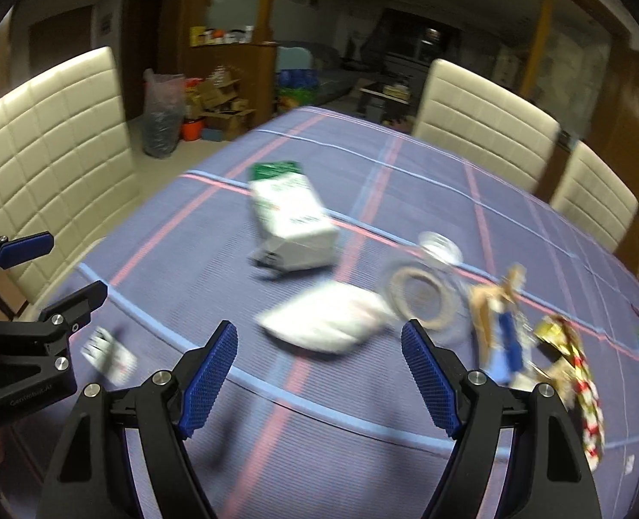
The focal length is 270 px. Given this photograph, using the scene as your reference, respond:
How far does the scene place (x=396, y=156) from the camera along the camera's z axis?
0.394m

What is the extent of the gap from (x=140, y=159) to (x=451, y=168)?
90.74 inches

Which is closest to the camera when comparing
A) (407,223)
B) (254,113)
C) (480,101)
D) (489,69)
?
(407,223)

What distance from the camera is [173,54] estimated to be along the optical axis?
5.402 feet

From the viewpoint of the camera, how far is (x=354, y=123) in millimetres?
478

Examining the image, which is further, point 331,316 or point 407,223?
point 407,223

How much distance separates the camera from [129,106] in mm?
2193

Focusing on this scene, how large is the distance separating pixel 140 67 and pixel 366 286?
3.510 meters

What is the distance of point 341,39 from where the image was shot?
4.248 metres

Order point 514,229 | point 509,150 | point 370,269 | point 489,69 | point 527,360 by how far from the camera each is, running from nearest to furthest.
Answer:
point 527,360
point 370,269
point 514,229
point 509,150
point 489,69

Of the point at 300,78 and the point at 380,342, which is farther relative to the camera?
the point at 300,78

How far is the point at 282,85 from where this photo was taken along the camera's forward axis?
213.9 cm

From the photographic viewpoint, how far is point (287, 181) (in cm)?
21.6

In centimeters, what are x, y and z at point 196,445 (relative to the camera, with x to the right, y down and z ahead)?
(-6.8, 10.4, 10.9)

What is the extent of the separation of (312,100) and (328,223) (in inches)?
106.03

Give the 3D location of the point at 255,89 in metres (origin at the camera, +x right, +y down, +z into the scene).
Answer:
(-0.538, -1.428, 1.851)

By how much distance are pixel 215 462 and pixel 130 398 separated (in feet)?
0.255

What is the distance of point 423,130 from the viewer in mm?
593

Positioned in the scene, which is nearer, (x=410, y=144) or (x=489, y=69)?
(x=410, y=144)

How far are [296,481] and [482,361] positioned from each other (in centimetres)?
14.6

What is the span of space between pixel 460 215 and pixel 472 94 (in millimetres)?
458

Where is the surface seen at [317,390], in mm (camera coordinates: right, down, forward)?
(-1, 79, 146)

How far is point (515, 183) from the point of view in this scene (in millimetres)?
576
